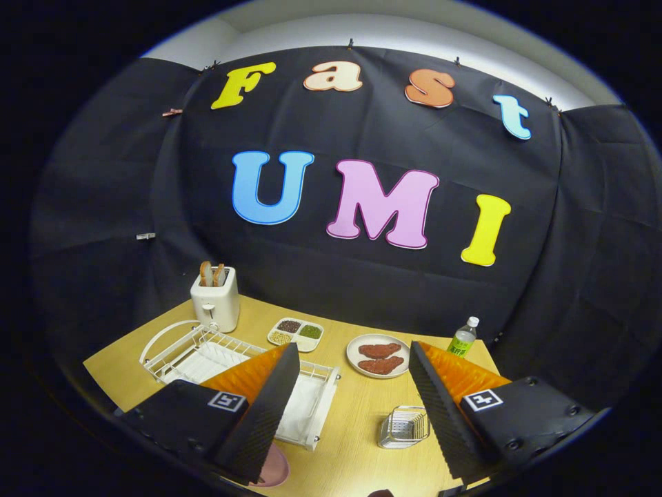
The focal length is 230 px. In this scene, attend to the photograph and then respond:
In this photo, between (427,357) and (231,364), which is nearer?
(427,357)

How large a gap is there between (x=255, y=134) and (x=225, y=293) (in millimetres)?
635

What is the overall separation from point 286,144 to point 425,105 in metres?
0.519

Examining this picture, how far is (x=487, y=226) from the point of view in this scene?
0.677 metres

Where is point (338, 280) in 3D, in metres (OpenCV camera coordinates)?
(0.025, 0.131, 0.801)

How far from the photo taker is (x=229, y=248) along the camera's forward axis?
836 millimetres

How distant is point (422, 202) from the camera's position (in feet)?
2.284

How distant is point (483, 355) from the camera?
0.507 metres

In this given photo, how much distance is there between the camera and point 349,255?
30.51 inches

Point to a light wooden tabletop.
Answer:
(353, 442)

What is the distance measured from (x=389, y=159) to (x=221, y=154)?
2.072 ft

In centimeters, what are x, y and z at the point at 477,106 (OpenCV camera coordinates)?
(53.4, -64.8, 56.2)

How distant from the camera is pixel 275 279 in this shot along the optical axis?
0.835 meters

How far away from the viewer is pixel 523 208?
63.3 cm

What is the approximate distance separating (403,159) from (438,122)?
8.82 inches

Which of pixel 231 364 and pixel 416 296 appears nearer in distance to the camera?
pixel 231 364

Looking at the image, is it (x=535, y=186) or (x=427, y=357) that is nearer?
(x=427, y=357)

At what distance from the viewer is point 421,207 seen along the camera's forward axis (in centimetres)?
70.1
